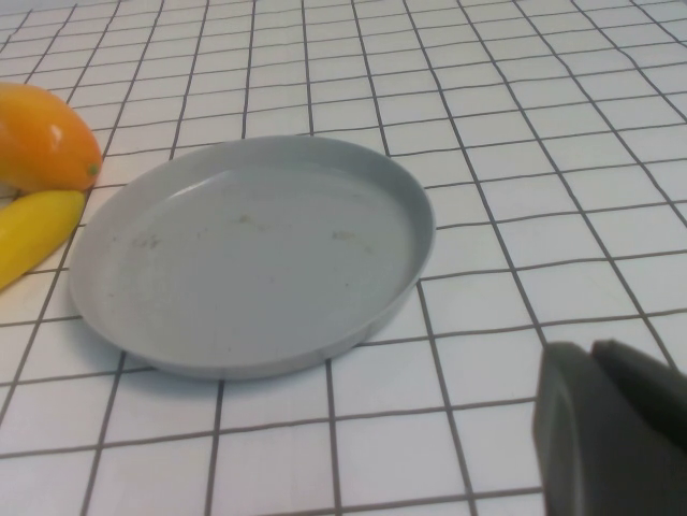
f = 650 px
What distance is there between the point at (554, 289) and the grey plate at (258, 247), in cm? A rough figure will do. About 16 cm.
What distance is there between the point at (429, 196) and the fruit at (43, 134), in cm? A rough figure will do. About 23 cm.
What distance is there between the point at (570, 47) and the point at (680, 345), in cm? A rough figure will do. About 30 cm.
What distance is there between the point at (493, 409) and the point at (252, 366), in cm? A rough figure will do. About 10 cm.
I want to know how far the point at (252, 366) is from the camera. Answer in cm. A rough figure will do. About 28 cm.
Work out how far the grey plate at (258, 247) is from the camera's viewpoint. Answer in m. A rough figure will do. About 0.36 m.
